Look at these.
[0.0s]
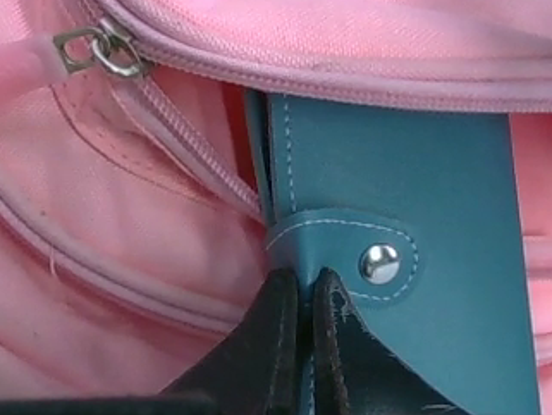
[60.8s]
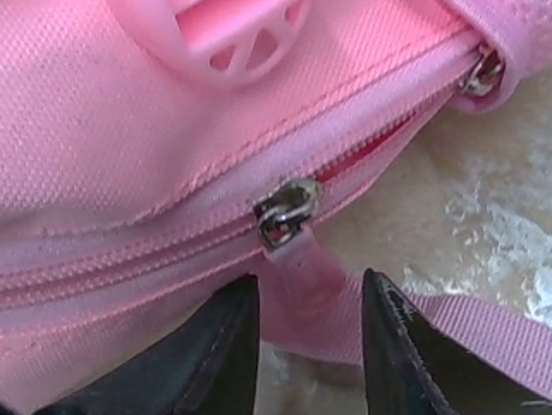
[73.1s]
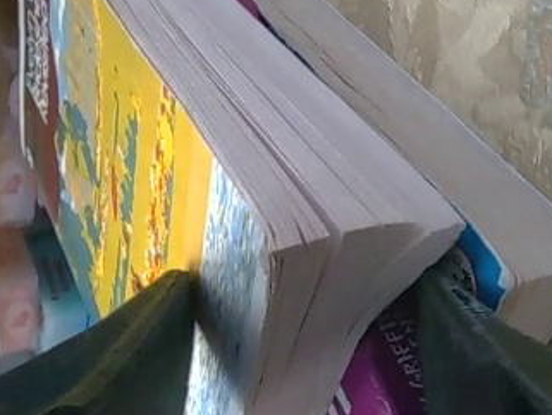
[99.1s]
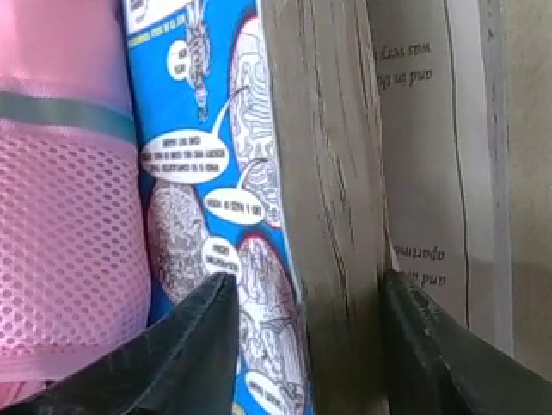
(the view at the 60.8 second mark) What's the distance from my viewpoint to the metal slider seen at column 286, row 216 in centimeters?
11.8 centimeters
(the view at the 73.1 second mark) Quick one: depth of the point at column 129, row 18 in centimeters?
15.8 centimeters
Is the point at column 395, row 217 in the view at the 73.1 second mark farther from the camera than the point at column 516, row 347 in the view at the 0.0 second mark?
nope
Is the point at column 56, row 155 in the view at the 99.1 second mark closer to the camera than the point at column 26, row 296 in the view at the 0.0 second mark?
nope
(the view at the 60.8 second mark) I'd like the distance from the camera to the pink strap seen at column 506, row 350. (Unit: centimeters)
15.3 centimeters
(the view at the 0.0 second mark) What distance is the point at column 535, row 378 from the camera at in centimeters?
16.6 centimeters
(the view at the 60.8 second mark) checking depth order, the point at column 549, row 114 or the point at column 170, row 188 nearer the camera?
the point at column 170, row 188
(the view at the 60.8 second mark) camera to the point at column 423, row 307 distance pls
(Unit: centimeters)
17.1 centimeters
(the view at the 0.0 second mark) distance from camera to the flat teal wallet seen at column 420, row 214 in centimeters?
15.7 centimeters
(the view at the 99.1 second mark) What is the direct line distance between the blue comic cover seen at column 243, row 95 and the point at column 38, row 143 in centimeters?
7.5 centimeters
